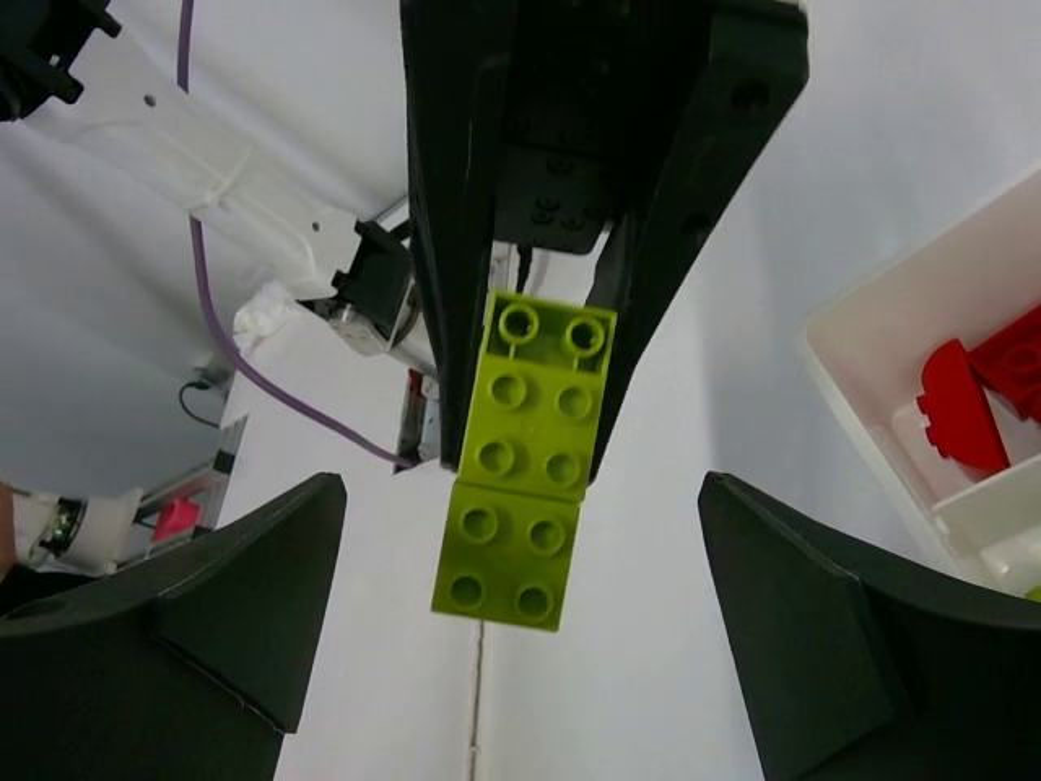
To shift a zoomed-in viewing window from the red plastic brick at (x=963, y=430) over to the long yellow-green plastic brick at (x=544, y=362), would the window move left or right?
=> left
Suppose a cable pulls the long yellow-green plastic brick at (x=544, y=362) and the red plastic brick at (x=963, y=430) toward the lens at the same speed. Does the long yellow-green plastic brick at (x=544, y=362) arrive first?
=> yes
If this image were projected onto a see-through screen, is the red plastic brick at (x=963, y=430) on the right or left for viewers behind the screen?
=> left
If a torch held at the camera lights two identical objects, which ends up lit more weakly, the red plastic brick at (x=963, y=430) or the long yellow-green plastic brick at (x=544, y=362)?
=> the red plastic brick
